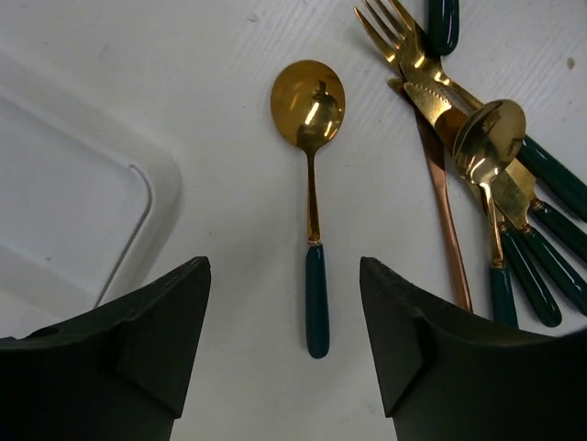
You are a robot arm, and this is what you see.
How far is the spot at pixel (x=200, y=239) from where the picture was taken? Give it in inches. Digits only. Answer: 8.7
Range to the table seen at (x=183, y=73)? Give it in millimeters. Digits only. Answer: 193
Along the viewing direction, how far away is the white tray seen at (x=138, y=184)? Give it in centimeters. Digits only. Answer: 20.7
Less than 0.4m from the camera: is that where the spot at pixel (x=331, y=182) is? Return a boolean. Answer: true
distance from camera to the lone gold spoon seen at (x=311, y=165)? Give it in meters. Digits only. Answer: 0.205
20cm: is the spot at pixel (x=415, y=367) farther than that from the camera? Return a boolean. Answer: false
